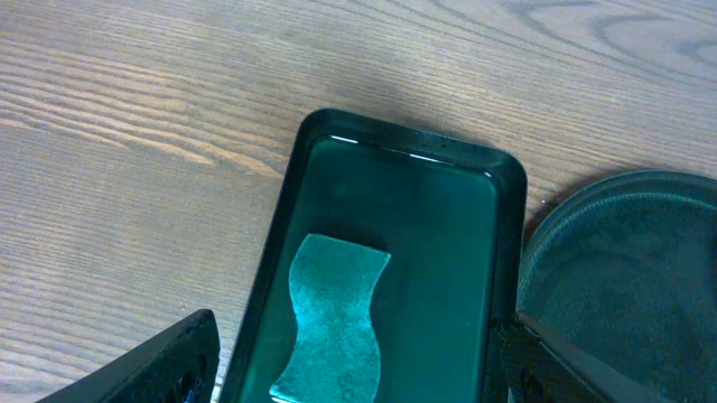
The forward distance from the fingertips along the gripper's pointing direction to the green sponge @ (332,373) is 99 millimeters.
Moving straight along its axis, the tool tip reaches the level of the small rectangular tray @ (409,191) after 222 millimeters.
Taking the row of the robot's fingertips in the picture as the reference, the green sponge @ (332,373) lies below it.
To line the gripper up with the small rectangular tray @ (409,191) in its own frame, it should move 42 millimeters right and 61 millimeters down.
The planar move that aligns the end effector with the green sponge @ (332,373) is 19 millimeters left and 140 millimeters down.
